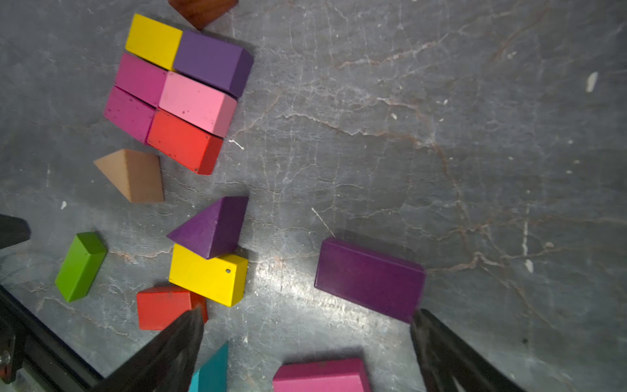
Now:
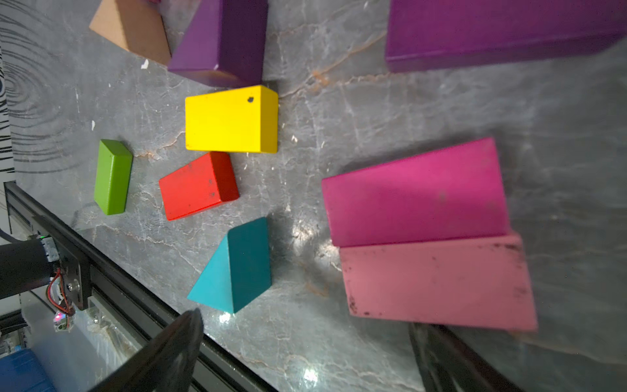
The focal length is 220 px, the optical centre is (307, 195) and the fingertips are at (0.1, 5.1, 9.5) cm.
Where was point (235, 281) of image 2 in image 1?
out of view
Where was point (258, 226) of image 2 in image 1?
[222, 351]
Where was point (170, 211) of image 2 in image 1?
[144, 322]
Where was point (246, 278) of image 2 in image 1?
out of view
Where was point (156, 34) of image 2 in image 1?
[153, 177]
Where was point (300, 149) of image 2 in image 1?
[259, 302]
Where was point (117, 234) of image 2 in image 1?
[71, 313]
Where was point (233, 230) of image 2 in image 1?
[205, 366]
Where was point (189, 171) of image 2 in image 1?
[168, 298]
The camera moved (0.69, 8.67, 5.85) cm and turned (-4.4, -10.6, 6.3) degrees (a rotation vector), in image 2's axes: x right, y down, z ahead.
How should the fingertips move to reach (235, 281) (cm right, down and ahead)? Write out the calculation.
In image 1: out of view, so can't triangulate
Depth by eye ≈ 11.1 cm
Right of the camera ≈ -3.6 cm
Down from the camera ≈ 4.1 cm
From the fingertips = (right, down, depth) - fingertips = (-3.6, 4.1, 11.1) - (0.1, 5.1, 9.5) = (-3.7, -1.0, 1.6) cm
Between the fingers? no
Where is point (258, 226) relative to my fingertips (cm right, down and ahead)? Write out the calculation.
In image 1: (222, 351)
Lens distortion: small, but non-square pixels can throw off triangulation
Depth by eye ≈ 12.5 cm
Right of the camera ≈ -2.7 cm
Down from the camera ≈ 1.6 cm
From the fingertips = (right, down, depth) - fingertips = (-2.7, 1.6, 12.5) - (0.1, 5.1, 9.5) = (-2.8, -3.5, 3.0) cm
Between the fingers? no
